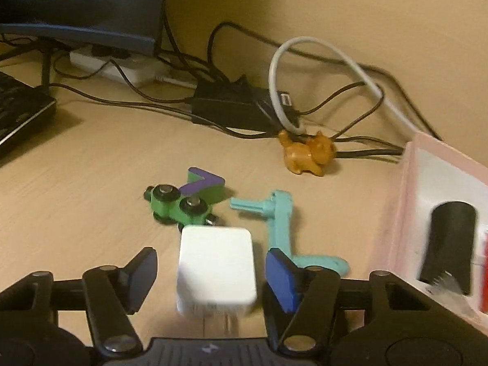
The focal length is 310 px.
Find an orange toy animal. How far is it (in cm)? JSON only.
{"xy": [316, 153], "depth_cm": 26.9}
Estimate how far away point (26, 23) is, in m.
0.345
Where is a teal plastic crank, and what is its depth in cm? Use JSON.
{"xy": [275, 209], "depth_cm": 21.6}
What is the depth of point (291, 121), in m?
0.324
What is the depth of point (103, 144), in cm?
30.2
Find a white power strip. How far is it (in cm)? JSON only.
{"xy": [141, 70], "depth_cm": 40.1}
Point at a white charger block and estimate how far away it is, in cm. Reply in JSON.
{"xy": [216, 277], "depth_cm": 17.0}
